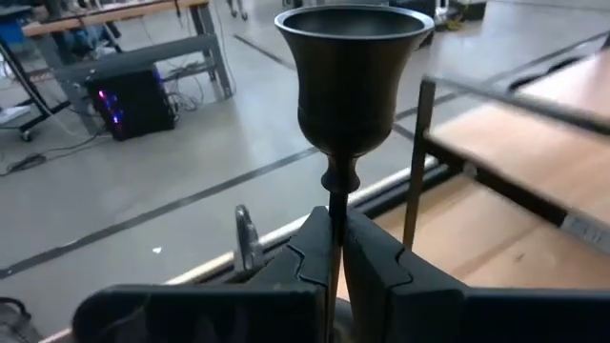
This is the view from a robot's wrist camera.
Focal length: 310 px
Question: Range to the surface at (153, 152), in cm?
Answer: 218.7 cm from the camera.

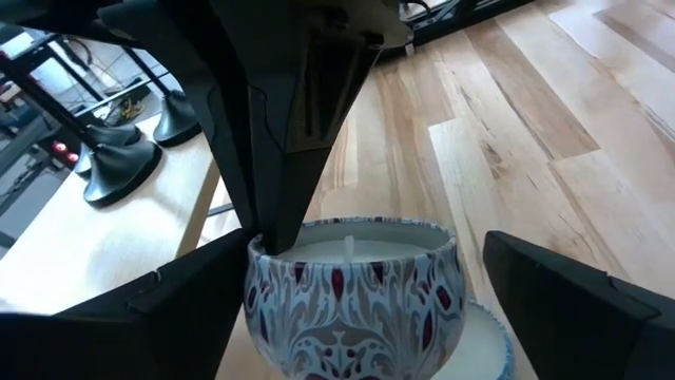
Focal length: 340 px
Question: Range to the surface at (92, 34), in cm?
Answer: 13.5 cm from the camera.

